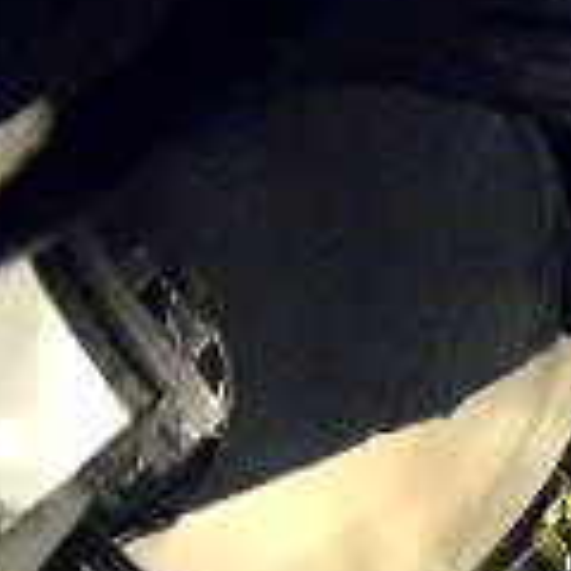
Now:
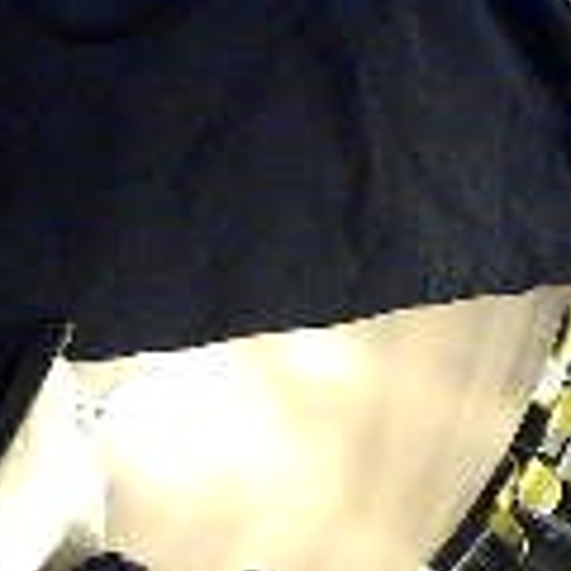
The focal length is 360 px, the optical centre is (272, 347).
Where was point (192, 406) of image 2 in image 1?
[311, 485]
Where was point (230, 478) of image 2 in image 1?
[326, 522]
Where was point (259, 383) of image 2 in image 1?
[351, 467]
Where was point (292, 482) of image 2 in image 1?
[364, 522]
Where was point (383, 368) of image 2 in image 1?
[433, 444]
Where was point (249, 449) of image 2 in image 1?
[340, 505]
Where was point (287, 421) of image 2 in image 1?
[365, 486]
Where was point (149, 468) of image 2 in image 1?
[281, 520]
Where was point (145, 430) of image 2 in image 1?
[283, 500]
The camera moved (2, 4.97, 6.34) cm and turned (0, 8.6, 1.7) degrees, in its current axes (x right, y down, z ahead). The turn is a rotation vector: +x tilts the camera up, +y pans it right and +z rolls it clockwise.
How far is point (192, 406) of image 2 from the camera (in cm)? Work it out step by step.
Same point in image 1: (311, 485)
Lens distortion: small
Without the rotation = (311, 485) rotated by (0, -8.6, -1.7) degrees = (261, 484)
Shift in y = 484 − 406 = 78 px
Pixels from centre = 484 − 347 = 137 px
Depth = (focal length × move down − pixels from centre × move ahead) / shift = (360 × 4.97 − 137 × 6.34) / 78 = (1789.2 − 868.58) / 78 = 920.62 / 78 = 11.8 cm
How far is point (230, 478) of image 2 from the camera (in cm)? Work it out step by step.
Same point in image 1: (326, 522)
Lens distortion: too large to triangulate
Depth by eye ≈ 12.7 cm
